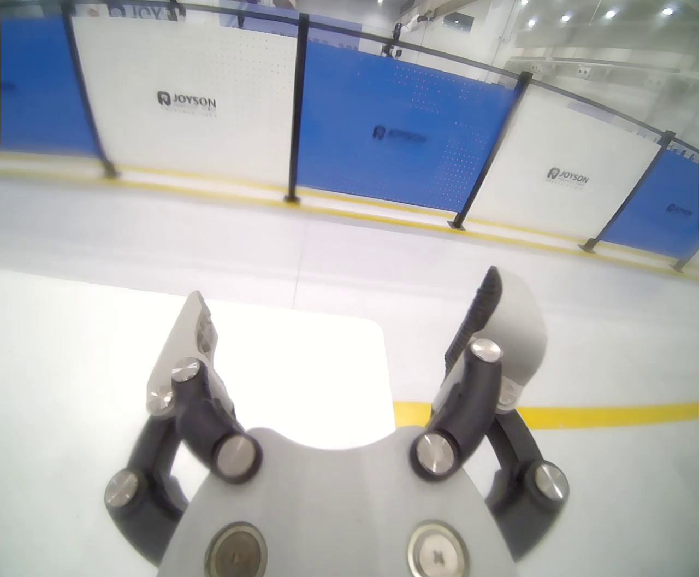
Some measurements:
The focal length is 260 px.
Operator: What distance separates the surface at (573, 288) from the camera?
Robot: 6.1 feet.
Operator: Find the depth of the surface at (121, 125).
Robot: Its depth is about 5.9 feet.
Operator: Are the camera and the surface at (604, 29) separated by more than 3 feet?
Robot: yes
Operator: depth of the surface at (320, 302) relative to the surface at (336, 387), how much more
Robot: by 3.2 feet
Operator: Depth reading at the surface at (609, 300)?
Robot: 6.0 feet from the camera.
